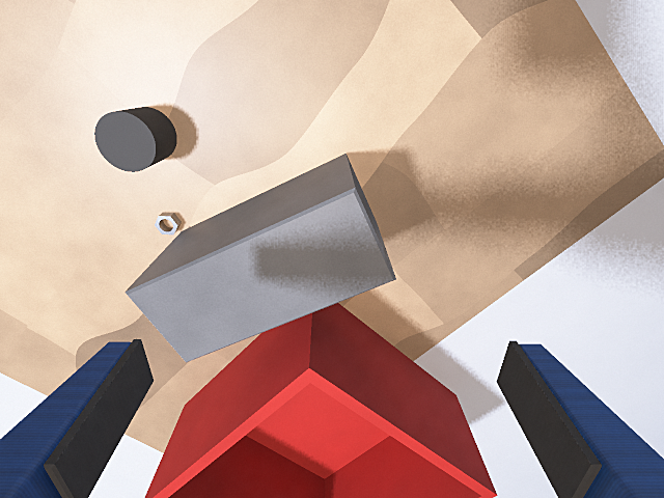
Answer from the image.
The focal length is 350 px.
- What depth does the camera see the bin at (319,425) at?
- roughly 31.4 cm
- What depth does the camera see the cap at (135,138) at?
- roughly 17.9 cm
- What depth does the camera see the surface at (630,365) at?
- roughly 29.3 cm
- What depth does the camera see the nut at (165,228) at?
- roughly 22.8 cm
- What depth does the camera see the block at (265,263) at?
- roughly 15.9 cm
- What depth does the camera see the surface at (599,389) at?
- roughly 30.4 cm
